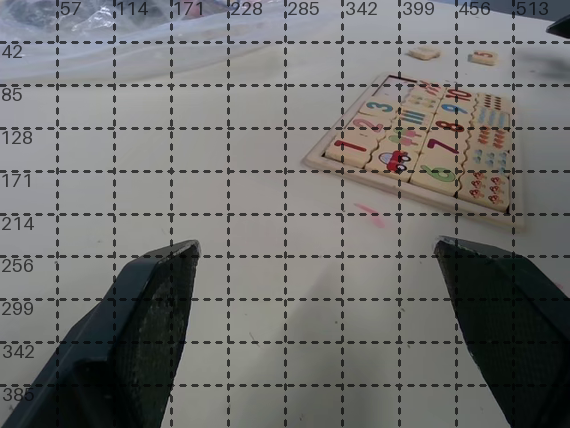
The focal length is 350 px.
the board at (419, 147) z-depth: 246 mm
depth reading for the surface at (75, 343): 56 mm
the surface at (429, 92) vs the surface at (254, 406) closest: The surface at (254, 406)
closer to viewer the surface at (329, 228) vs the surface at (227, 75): The surface at (329, 228)
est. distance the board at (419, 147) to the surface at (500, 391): 197 mm
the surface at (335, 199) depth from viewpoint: 206 mm
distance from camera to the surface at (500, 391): 74 mm
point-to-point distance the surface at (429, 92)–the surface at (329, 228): 213 mm
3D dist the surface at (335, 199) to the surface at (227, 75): 197 mm
